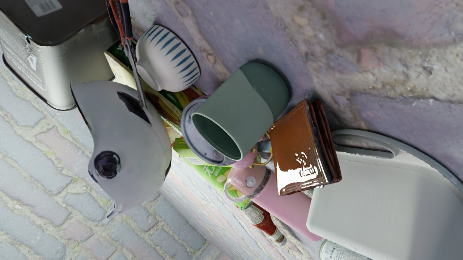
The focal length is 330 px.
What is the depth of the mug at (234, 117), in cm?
42.9
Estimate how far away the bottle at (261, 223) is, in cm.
89.7
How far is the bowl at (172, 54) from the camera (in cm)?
55.6
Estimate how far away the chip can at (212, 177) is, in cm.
80.9
